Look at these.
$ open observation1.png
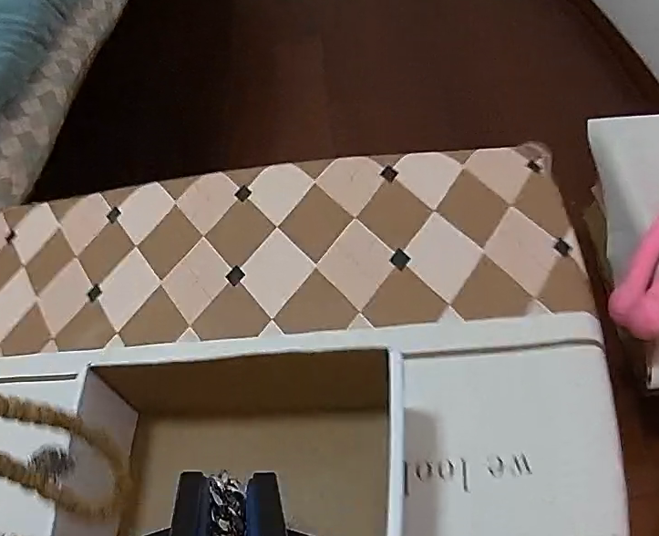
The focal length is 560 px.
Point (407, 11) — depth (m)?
Looks like 1.457m.
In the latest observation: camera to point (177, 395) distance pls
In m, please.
It's roughly 0.324m from the lens.
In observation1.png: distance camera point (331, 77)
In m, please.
Around 1.310m.
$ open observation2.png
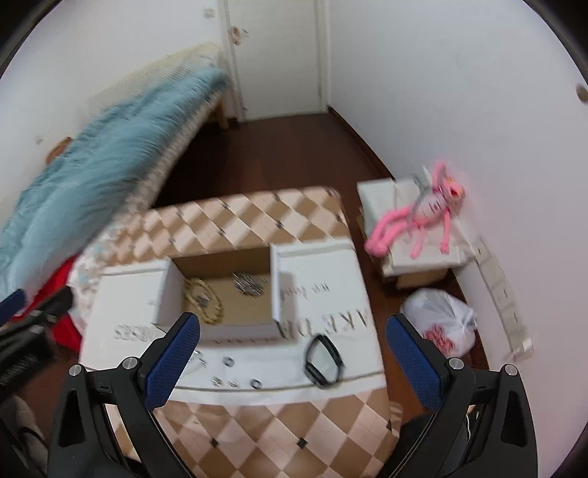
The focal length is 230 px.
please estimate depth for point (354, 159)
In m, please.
It's about 1.419m away.
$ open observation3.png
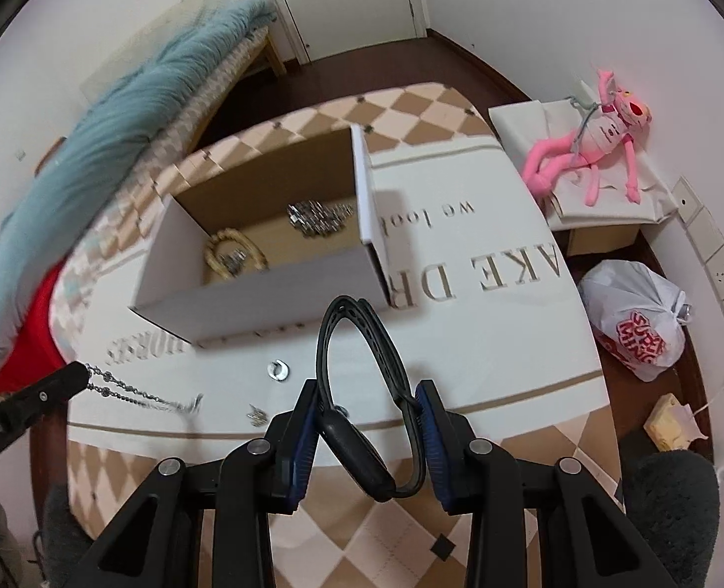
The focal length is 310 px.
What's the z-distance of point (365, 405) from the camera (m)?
Depth: 0.179m.
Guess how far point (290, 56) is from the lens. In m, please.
Roughly 1.642m from the viewpoint.
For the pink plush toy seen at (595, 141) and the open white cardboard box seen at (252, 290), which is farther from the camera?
The pink plush toy, it's more distant.
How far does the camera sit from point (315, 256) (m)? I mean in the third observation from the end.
I'd say 0.410m.
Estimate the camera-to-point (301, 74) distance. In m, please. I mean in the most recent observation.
That's 1.598m.
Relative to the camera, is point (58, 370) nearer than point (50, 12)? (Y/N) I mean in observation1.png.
Y
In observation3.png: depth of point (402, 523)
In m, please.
Roughly 0.140m from the viewpoint.
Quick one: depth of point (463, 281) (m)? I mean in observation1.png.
Close to 0.378m.
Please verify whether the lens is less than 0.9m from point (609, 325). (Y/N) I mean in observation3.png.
Y
